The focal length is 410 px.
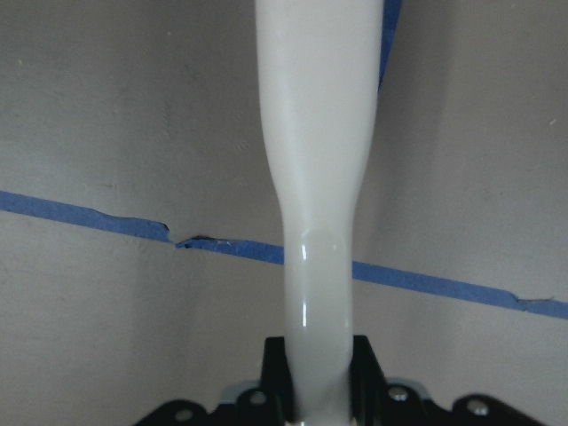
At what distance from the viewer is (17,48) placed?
0.611 ft

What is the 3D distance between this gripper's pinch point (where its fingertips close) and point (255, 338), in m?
0.073

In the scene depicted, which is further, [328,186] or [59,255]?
[59,255]

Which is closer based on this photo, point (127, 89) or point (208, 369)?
point (127, 89)

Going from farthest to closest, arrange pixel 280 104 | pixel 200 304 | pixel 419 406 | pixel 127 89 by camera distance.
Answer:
pixel 200 304, pixel 127 89, pixel 280 104, pixel 419 406

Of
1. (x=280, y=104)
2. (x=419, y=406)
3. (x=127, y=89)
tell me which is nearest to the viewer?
(x=419, y=406)

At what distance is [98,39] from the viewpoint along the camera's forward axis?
18.6cm

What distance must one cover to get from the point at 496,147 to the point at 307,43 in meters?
0.124

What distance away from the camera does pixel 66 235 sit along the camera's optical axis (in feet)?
0.685

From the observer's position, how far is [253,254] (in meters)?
0.213

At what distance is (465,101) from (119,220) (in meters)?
0.180

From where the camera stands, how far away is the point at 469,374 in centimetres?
23.5

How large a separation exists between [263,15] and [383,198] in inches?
4.37

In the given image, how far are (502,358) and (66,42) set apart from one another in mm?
279

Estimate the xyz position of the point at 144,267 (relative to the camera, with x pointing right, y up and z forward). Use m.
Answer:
(-0.076, -0.030, 0.214)

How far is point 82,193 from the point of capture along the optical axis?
20.4cm

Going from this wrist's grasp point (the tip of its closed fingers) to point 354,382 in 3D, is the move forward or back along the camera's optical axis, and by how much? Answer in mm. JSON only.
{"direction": "back", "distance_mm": 23}

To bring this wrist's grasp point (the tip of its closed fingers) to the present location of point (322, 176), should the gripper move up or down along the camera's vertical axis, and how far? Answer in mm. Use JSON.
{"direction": "up", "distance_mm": 71}

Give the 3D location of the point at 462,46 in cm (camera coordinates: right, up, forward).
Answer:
(8.0, 7.6, 18.9)

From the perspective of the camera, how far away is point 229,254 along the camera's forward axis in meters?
0.213

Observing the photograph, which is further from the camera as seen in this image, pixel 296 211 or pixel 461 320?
pixel 461 320

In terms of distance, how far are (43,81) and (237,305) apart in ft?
0.474

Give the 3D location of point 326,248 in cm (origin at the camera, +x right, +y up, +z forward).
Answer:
(1.2, -1.3, 13.7)

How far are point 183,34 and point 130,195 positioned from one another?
8.1cm

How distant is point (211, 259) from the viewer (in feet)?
0.702

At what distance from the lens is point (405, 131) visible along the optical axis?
0.653 ft

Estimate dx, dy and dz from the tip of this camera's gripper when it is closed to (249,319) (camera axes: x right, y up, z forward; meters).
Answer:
(-0.032, 0.001, 0.063)
